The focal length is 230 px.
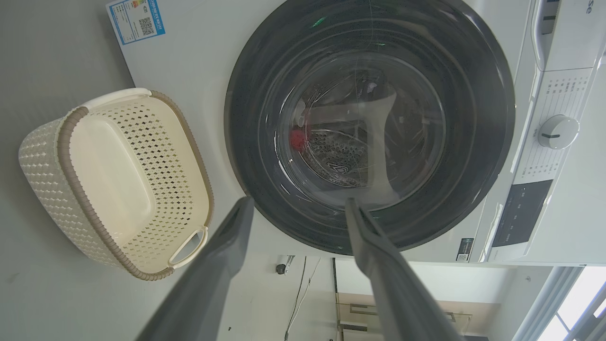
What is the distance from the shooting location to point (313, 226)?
43.4 cm
